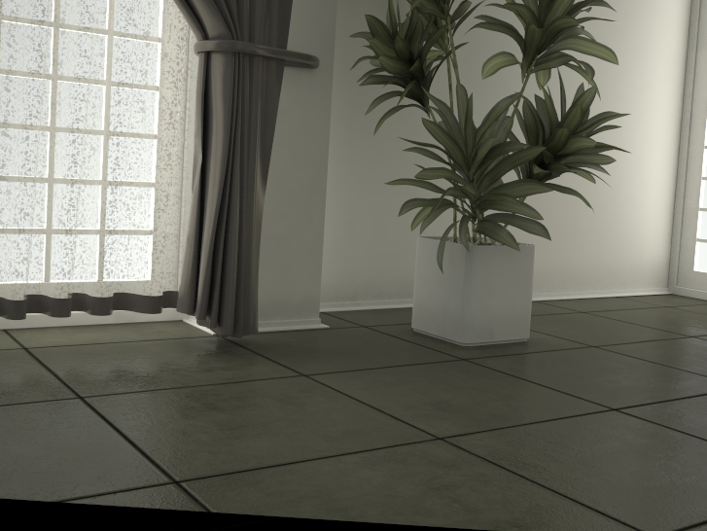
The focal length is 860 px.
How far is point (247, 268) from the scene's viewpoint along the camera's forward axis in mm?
2751

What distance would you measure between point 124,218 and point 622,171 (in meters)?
2.76

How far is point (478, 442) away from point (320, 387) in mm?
550

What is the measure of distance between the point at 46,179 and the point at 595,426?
5.64 feet

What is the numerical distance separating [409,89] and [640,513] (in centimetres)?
188

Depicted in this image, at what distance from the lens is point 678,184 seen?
469 cm

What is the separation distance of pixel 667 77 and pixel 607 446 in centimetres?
320

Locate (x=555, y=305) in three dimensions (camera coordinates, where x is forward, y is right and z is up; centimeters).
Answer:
(406, 96, -19)

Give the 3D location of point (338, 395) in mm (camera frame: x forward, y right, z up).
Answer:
(2256, -37, -337)

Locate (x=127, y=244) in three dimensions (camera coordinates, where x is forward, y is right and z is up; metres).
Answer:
(2.75, -0.71, 0.07)

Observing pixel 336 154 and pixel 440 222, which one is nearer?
pixel 336 154

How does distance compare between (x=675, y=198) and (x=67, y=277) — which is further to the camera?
(x=675, y=198)

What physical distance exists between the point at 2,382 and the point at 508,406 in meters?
1.28

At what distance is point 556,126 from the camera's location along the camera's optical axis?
304 centimetres

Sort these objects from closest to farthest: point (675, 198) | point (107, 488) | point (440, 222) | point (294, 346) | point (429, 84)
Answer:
1. point (107, 488)
2. point (294, 346)
3. point (429, 84)
4. point (440, 222)
5. point (675, 198)

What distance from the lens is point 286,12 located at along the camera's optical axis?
2767mm

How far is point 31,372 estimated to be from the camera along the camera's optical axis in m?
2.32

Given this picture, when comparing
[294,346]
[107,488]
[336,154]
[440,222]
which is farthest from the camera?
[440,222]

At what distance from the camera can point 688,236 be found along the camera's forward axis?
4667 mm

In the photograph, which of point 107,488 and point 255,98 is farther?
point 255,98

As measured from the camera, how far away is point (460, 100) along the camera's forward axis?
9.35 feet

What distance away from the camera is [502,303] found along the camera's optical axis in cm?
303

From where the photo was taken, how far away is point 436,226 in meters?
3.82
